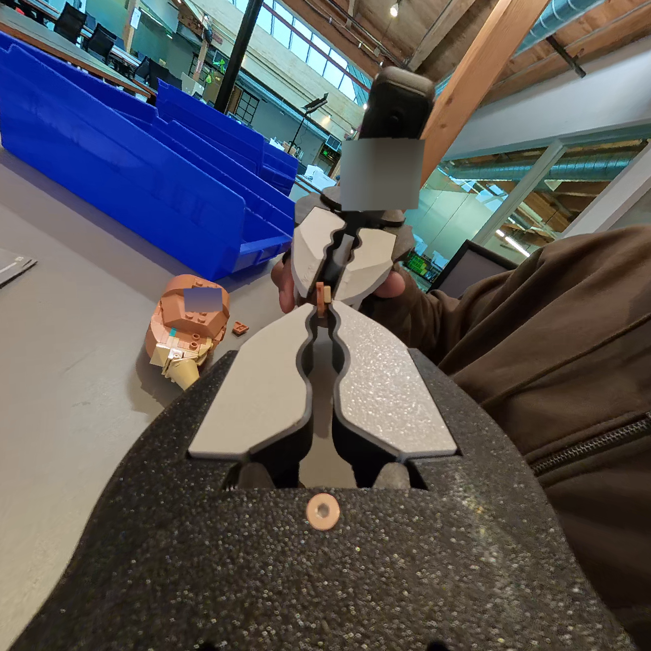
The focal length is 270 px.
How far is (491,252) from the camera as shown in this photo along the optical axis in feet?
2.82

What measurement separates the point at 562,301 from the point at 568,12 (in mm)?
2778

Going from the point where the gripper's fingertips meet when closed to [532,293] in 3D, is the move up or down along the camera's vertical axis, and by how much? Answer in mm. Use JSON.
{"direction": "up", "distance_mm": 26}

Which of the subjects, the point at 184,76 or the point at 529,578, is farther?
the point at 184,76

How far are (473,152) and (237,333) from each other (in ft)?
15.29

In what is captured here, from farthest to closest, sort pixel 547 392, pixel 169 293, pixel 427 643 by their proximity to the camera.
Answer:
1. pixel 547 392
2. pixel 169 293
3. pixel 427 643

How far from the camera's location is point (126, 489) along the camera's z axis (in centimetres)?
5.7

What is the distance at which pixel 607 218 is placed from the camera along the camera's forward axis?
174.0cm

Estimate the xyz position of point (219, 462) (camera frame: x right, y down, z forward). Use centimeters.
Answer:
(-2.4, 3.1, 6.2)

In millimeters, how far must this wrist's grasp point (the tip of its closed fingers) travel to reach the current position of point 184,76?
7078

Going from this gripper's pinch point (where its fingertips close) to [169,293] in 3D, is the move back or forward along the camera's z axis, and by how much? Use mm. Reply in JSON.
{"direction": "forward", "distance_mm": 46}

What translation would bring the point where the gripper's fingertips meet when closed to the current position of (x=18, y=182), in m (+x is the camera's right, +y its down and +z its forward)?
(-0.296, -0.129, 0.120)

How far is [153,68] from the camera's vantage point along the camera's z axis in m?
3.56

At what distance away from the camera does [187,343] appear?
177 mm

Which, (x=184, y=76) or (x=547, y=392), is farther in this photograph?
(x=184, y=76)

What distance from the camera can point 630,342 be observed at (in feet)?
0.68

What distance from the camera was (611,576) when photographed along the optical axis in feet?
0.49

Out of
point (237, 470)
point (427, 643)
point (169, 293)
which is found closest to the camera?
point (427, 643)

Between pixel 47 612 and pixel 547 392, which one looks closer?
pixel 47 612

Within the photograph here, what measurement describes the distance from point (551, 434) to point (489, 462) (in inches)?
8.24

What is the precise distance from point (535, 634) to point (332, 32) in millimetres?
6745

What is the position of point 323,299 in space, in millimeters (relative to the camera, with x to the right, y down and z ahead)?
(-1, -13, 135)

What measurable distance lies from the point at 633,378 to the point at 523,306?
0.399 feet

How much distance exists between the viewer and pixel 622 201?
1710 mm

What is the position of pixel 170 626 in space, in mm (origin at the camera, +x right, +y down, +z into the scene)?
(-22, 42, 38)

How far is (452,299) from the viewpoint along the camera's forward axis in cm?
39.6

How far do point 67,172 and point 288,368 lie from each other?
377 millimetres
